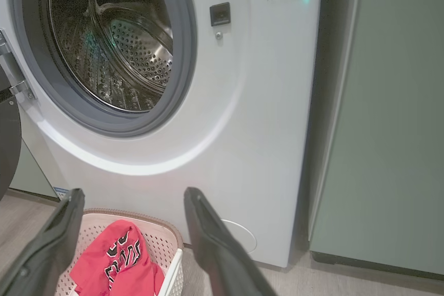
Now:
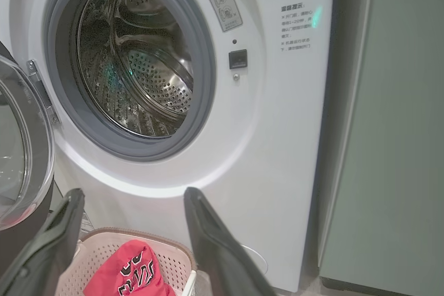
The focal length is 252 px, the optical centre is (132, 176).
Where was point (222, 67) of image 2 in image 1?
[203, 25]
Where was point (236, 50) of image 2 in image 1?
[218, 3]
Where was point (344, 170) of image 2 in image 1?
[336, 137]
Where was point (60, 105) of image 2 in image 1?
[35, 80]
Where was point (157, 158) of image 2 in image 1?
[140, 133]
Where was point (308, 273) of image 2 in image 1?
[298, 247]
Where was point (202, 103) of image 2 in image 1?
[183, 69]
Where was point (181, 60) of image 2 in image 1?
[166, 28]
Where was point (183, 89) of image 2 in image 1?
[170, 61]
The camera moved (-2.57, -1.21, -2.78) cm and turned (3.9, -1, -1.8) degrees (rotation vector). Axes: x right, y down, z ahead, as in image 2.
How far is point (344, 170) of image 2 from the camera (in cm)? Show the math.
Match in image 1: (336, 137)
Lens distortion: small
Without the rotation = (336, 137) rotated by (-3.9, 1, 1.8) degrees = (343, 160)
Parallax in y = 160 − 170 = -10 px
Pixels from centre = 160 − 176 = -16 px
Depth = (focal length × move down − pixels from centre × move ahead) / parallax = (252 × (-1.21) − (-16) × (-2.78)) / (-10) = (-304.92 − 44.48) / (-10) = -349.4 / (-10) = 34.9 cm
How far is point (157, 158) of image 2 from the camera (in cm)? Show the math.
Match in image 1: (140, 133)
Lens distortion: small
Without the rotation = (140, 133) rotated by (-3.9, 1, 1.8) degrees = (145, 151)
Parallax in x = 145 − 157 = -12 px
Pixels from centre = 145 − 132 = 13 px
Depth = (focal length × move right − pixels from centre × move ahead) / parallax = (252 × (-2.57) − 13 × (-2.78)) / (-12) = (-647.64 − (-36.14)) / (-12) = -611.5 / (-12) = 51.0 cm
